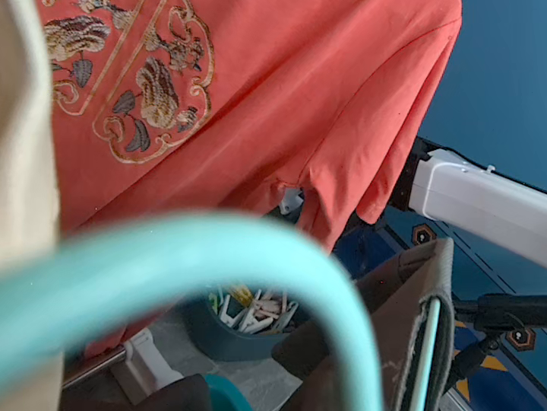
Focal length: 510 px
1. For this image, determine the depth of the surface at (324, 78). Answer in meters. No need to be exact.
Roughly 0.37 m from the viewpoint.
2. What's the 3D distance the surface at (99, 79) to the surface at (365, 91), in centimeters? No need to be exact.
20 cm
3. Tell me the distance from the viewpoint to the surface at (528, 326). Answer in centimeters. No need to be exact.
I'd say 58 cm.
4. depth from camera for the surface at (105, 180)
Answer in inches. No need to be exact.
Around 17 in.
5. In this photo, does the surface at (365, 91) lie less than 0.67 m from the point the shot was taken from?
yes
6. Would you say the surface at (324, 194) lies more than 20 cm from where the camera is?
yes
